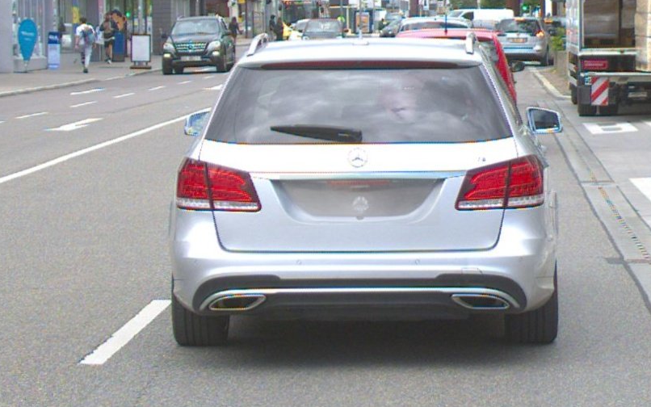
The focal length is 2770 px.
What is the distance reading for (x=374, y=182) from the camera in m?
11.9

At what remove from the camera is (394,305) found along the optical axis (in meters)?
11.8

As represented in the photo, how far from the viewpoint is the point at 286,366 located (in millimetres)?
12384

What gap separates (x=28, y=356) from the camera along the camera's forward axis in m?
12.9

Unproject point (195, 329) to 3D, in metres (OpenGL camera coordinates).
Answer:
(-0.60, -0.57, -12.77)

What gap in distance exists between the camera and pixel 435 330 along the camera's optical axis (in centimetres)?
1217

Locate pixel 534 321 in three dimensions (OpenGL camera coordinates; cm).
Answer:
(91, -51, -1205)

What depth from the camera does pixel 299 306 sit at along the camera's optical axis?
39.0ft

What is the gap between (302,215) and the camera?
11950mm

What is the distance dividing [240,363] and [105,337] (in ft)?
3.99

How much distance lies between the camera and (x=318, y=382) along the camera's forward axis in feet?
39.5

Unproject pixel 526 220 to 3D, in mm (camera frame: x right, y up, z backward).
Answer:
(869, -72, -11991)

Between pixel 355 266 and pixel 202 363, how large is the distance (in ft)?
3.69

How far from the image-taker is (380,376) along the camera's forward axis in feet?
39.9
